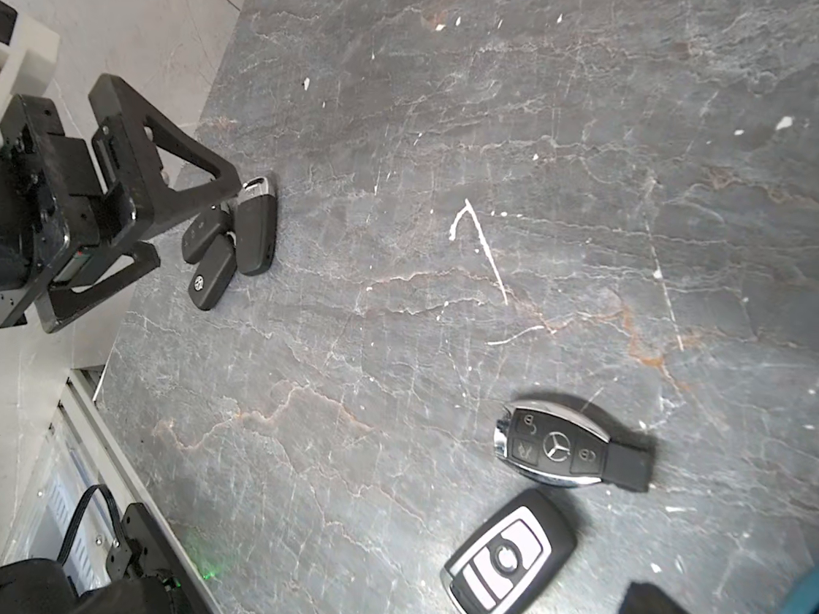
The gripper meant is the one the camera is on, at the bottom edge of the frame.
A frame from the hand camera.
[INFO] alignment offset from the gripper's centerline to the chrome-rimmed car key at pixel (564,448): Right 0.08 meters / down 0.07 meters.
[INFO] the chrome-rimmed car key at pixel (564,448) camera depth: 0.24 meters.
